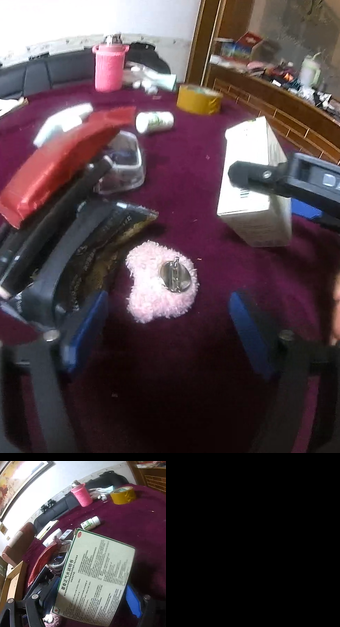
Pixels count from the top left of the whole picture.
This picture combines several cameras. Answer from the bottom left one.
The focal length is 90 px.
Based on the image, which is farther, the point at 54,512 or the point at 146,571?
the point at 54,512

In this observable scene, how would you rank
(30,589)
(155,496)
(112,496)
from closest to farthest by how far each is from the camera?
1. (30,589)
2. (155,496)
3. (112,496)

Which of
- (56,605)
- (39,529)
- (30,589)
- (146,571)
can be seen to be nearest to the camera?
(56,605)

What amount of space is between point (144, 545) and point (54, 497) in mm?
1838

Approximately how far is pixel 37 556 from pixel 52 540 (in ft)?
0.639

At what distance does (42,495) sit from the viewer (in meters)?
1.558

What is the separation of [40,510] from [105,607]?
2045 mm

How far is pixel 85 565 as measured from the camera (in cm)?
9.8

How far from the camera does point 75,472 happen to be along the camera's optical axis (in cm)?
132.4

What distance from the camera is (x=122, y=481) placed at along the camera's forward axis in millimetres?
1170

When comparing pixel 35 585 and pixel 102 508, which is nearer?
pixel 35 585

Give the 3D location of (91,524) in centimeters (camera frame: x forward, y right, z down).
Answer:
(29.8, 2.7, -6.3)

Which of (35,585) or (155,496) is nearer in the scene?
(35,585)

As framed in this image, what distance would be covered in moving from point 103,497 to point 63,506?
1.148 m

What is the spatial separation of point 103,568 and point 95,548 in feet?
0.078

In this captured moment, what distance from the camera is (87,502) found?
547mm

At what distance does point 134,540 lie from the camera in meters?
0.186

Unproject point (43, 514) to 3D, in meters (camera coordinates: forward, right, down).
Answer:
(1.617, -0.762, -0.577)

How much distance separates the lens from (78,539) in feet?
0.350

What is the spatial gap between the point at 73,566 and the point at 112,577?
0.044 meters

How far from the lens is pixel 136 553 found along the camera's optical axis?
161 millimetres

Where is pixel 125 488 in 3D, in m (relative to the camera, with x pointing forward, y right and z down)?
(0.330, 0.181, -0.250)

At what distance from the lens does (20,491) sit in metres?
1.432
